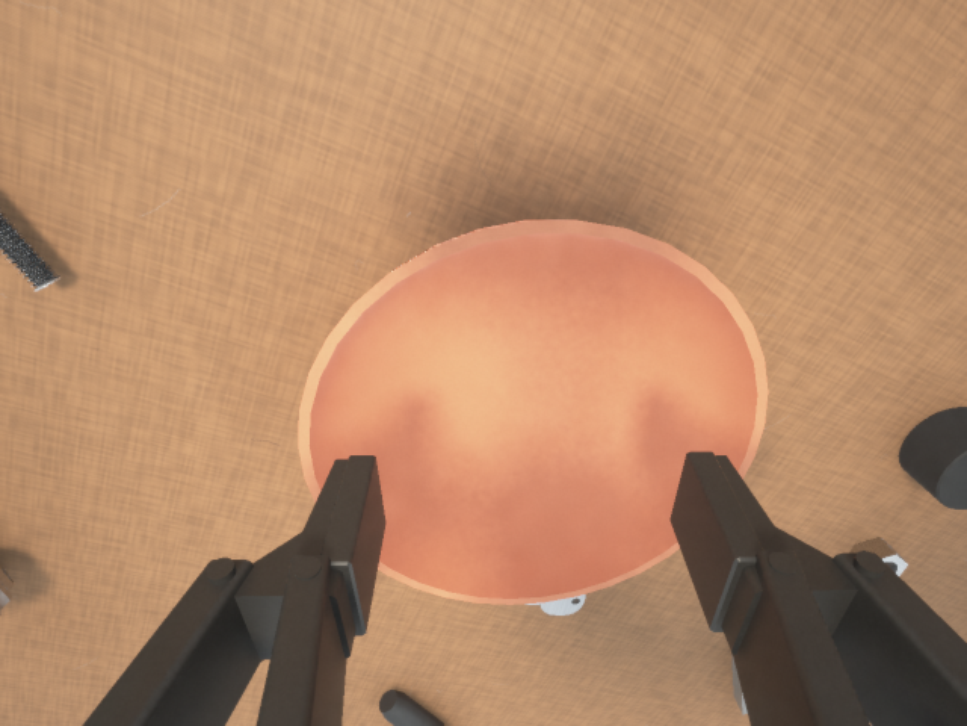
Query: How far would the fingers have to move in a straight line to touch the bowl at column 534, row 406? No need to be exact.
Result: 7 cm.
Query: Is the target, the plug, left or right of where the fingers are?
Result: Left.
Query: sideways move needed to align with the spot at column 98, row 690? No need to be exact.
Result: Left by 19 cm.
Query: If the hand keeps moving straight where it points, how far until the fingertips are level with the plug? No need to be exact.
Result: 4 cm.
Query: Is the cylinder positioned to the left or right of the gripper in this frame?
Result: Right.
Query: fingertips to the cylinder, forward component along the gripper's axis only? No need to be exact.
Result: 6 cm.
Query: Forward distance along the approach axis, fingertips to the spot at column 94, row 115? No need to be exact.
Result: 6 cm.
